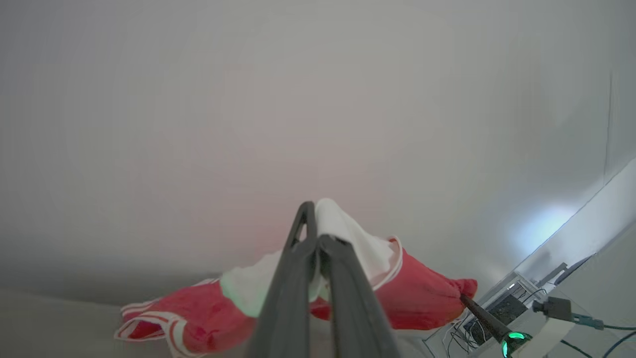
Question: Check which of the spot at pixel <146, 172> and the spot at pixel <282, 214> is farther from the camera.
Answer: The spot at pixel <282, 214>.

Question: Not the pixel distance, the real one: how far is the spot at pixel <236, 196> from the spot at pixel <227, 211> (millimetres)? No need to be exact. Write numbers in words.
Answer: Twenty-seven millimetres.

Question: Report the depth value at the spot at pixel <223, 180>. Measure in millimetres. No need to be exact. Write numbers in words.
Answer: Three hundred twenty-two millimetres.

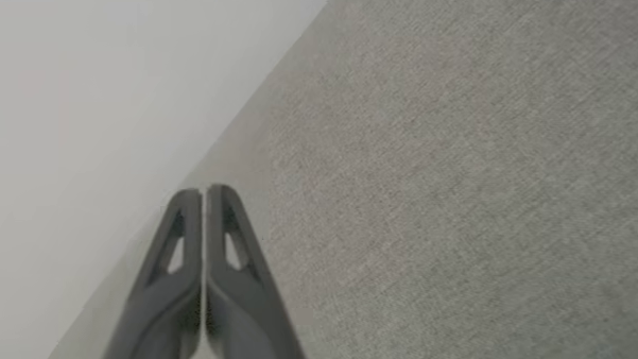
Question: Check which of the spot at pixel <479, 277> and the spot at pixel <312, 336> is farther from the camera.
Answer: The spot at pixel <312, 336>.

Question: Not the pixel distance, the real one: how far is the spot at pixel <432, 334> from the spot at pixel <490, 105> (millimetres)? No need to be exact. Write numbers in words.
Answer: Ninety-two millimetres.

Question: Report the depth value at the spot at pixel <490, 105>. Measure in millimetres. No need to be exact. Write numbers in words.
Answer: Two hundred thirty-one millimetres.

